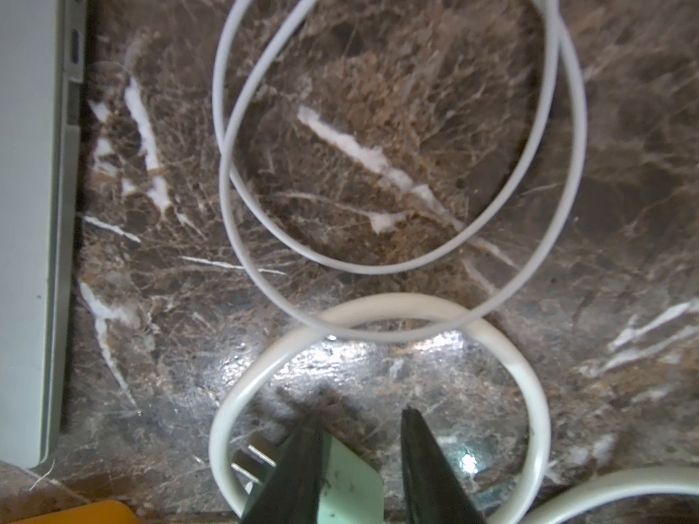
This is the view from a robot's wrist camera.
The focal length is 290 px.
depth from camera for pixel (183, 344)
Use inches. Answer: 5.0
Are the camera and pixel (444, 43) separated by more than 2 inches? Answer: yep
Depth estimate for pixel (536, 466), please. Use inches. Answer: 4.5
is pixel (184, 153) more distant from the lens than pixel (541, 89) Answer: yep
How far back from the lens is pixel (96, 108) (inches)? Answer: 3.9
